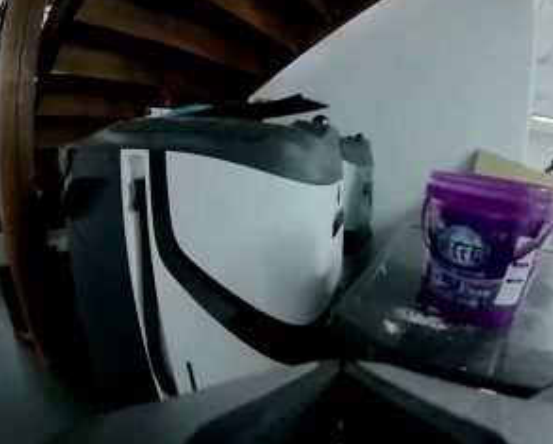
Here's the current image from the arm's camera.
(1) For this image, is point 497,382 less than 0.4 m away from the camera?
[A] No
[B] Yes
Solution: [B]
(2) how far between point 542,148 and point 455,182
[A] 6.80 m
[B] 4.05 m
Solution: [A]
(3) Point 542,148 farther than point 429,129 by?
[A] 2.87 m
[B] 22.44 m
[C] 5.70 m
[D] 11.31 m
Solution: [A]
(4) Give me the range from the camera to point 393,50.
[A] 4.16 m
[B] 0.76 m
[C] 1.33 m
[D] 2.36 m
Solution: [C]
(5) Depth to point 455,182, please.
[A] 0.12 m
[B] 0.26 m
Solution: [B]
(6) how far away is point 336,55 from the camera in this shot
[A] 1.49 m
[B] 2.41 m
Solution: [A]
